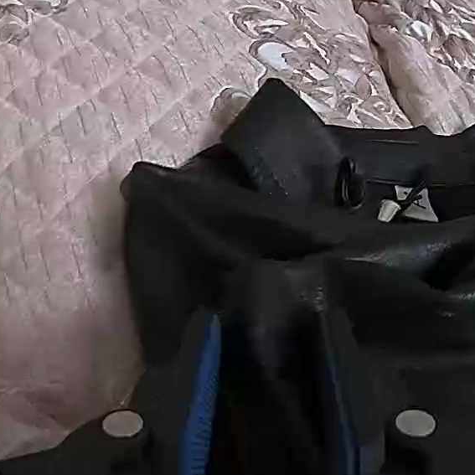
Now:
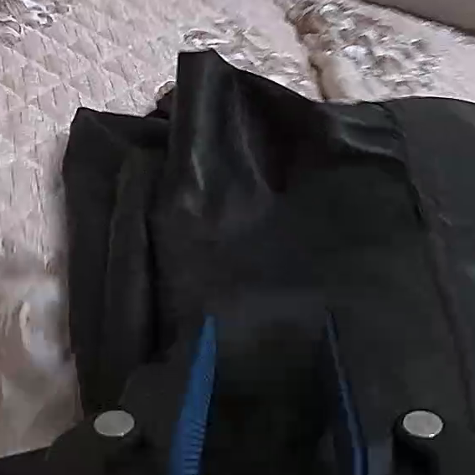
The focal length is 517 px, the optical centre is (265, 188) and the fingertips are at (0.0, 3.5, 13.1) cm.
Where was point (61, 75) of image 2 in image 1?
[87, 87]
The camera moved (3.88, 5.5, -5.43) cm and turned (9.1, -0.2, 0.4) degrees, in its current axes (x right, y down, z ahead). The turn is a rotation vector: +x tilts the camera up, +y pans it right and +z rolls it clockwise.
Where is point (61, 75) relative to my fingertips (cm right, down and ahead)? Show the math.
Match in image 1: (87, 87)
Lens distortion: large, but it mostly cancels out here
With the camera's turn undone = (87, 87) rotated by (-9.1, 0.2, -0.4) degrees = (92, 172)
Parallax in y = 172 - 75 = 97 px
Pixels from centre = 172 - 188 = -16 px
Depth = (focal length * move down - pixels from centre * move ahead) / parallax = (517 * 5.5 - (-16) * (-5.43)) / 97 = (2843.5 - 86.88) / 97 = 2756.62 / 97 = 28.4 cm
Right of the camera ≈ -12.1 cm
Down from the camera ≈ -6.7 cm
From the fingertips = (right, down, depth) - fingertips = (-12.1, -6.7, 28.4) - (0.0, 3.5, 13.1) = (-12.1, -10.2, 15.3) cm
If I closed now, would that point be between the fingertips? no
